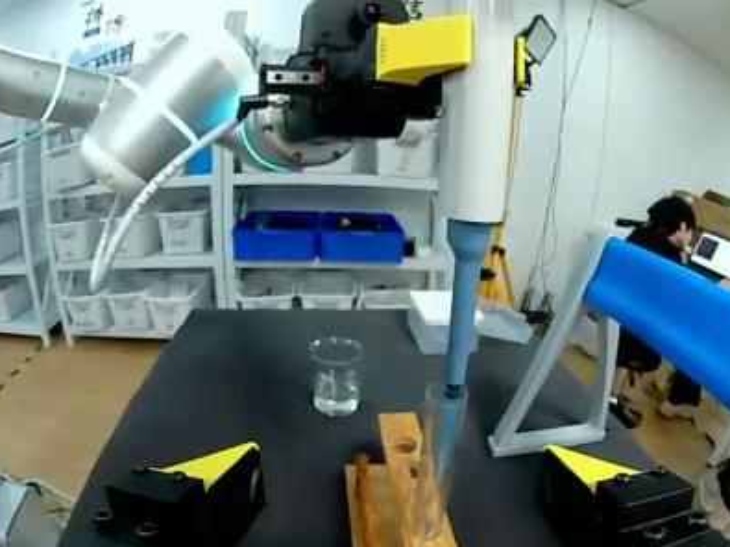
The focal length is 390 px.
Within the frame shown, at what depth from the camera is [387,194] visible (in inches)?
95.11

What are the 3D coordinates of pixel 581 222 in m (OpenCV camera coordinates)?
(1.571, -0.410, 2.546)

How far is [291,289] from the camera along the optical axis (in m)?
2.195

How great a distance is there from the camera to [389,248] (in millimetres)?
1904

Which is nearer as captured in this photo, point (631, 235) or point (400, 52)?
point (400, 52)

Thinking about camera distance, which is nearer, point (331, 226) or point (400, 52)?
point (400, 52)

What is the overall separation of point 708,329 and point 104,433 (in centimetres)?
191.8

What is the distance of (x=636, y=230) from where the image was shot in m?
1.497

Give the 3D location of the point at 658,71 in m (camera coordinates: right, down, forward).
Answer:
(2.299, -1.757, 2.190)

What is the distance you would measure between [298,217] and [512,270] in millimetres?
1497

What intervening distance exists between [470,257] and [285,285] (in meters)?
2.126

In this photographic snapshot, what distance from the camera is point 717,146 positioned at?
239.1cm

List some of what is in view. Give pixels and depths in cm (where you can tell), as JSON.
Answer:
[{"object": "pipette", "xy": [479, 87], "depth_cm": 12.9}, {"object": "clear test tube", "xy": [437, 474]}]

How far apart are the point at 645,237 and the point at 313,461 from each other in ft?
5.593

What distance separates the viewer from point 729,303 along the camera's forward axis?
0.177m

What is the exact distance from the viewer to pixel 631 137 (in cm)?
236.6

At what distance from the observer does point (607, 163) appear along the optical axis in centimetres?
242.3

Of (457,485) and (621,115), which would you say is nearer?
(457,485)
